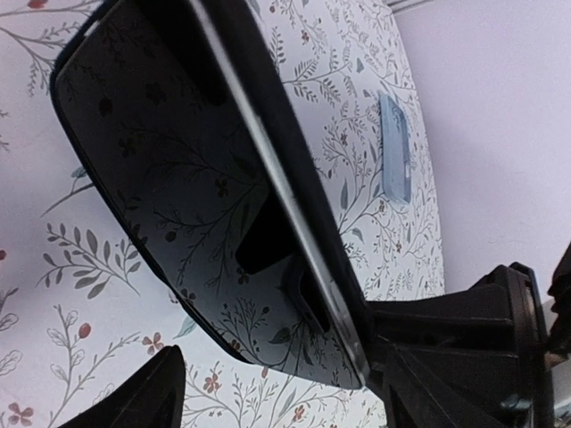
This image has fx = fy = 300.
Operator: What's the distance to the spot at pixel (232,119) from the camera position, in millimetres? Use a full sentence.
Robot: From the viewpoint of this photo, the spot at pixel (232,119) is 53 millimetres away.
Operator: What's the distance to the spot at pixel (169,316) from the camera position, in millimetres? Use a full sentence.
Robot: From the viewpoint of this photo, the spot at pixel (169,316) is 150 millimetres away.
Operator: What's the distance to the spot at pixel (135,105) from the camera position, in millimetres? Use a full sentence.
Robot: From the viewpoint of this photo, the spot at pixel (135,105) is 62 millimetres away.
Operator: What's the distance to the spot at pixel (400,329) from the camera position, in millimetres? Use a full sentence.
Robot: From the viewpoint of this photo, the spot at pixel (400,329) is 111 millimetres away.
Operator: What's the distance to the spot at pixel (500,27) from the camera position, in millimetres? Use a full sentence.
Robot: From the viewpoint of this photo, the spot at pixel (500,27) is 443 millimetres away.
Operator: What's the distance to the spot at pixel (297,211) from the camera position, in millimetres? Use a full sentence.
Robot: From the viewpoint of this photo, the spot at pixel (297,211) is 61 millimetres away.
